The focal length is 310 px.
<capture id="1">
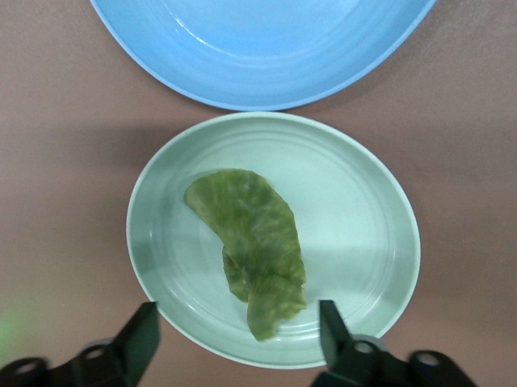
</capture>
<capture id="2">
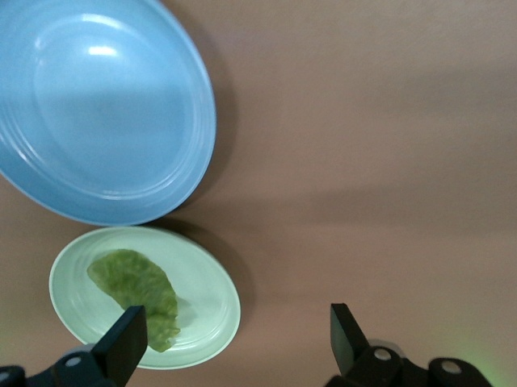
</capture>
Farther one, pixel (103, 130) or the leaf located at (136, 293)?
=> leaf located at (136, 293)
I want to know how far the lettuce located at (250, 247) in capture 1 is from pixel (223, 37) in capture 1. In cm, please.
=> 13.3
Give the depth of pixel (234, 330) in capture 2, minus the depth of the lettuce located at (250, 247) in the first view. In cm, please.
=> 11.7
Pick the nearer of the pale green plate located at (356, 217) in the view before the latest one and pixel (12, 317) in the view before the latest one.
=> pale green plate located at (356, 217) in the view before the latest one
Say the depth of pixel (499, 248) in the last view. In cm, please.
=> 30.2
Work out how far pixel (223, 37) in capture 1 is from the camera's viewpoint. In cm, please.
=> 18.6
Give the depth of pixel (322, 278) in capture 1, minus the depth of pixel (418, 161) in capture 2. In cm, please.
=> -4.1
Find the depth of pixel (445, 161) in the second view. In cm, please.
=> 26.8
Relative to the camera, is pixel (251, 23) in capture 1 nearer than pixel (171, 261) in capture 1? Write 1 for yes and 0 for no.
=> 1
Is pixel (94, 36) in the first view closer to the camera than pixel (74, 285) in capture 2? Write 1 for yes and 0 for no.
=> 1
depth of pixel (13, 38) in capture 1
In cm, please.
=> 21.7
